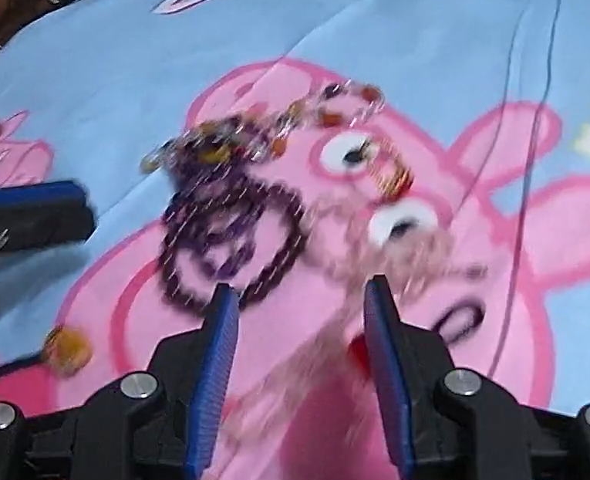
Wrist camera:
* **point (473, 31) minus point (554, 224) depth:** 7 cm
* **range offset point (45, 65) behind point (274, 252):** 18 cm
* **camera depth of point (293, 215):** 18 cm
